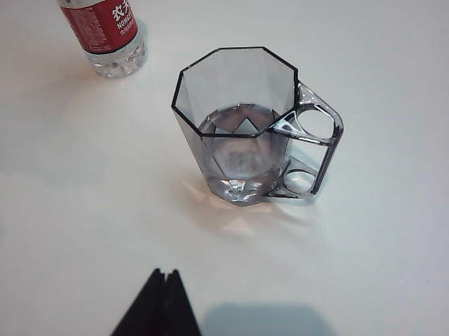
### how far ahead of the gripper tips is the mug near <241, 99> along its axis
approx. 19.1 centimetres

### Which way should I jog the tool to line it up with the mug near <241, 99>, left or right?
right

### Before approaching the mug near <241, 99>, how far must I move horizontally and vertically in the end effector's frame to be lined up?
3.6 centimetres right / 3.1 centimetres down

